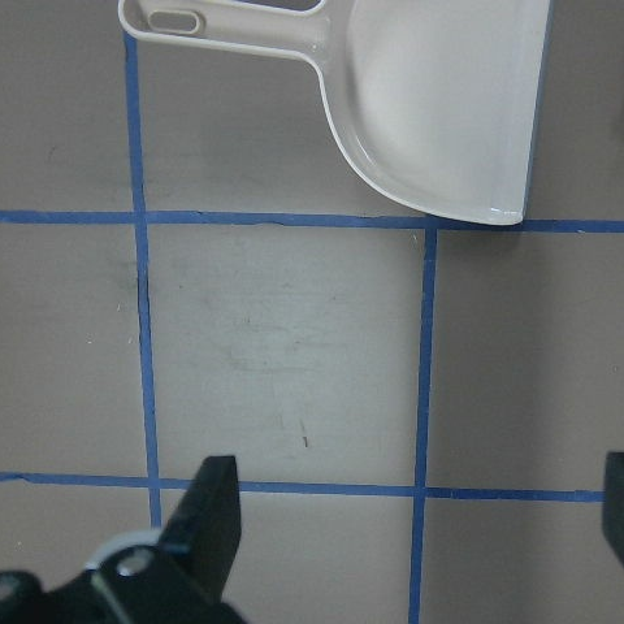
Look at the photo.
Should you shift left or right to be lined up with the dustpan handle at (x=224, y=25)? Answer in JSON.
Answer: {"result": "left"}
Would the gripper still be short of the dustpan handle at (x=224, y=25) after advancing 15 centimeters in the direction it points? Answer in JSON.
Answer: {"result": true}
